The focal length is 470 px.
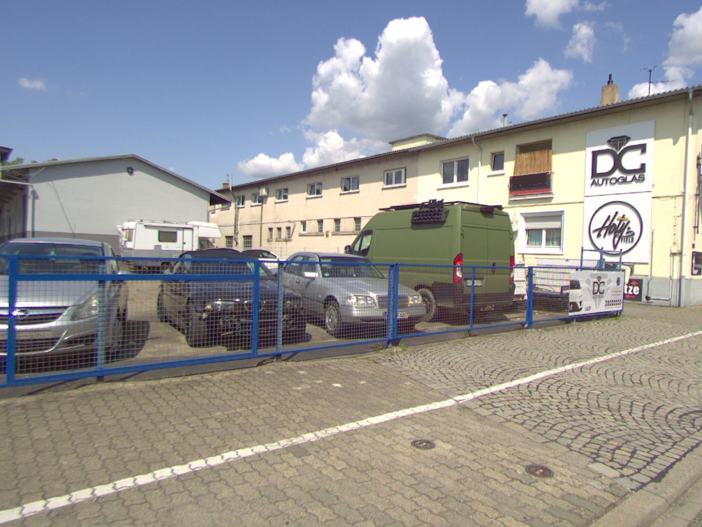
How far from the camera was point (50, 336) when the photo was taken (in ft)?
17.2

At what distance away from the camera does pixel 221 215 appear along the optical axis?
154 ft

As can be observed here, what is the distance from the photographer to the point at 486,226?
401 inches

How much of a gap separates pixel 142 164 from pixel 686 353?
32.2 m

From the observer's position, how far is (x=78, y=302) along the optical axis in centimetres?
549

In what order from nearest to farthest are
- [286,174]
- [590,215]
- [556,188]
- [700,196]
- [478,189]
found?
[700,196] → [590,215] → [556,188] → [478,189] → [286,174]

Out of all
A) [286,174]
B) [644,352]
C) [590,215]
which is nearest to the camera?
[644,352]

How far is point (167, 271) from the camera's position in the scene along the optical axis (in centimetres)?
511

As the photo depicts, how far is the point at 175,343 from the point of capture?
713cm

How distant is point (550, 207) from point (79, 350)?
1886 cm

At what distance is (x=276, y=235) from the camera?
126ft

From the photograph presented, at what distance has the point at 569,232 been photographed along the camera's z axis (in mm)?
19388

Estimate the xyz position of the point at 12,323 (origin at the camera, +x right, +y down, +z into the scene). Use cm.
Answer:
(-299, 52, 434)

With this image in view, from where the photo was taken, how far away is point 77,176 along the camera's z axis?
29947 millimetres

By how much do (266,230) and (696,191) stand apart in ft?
99.5

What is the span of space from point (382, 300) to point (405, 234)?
3444 millimetres

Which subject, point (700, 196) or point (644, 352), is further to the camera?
point (700, 196)

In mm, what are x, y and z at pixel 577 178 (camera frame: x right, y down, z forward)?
(9289, -3354, 19041)

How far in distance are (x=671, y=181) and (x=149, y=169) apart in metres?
29.8

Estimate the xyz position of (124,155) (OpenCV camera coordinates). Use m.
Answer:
(-14.53, -6.68, 31.16)

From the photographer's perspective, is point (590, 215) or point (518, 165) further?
point (518, 165)

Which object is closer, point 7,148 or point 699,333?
point 699,333

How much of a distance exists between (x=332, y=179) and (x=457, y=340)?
2561 cm
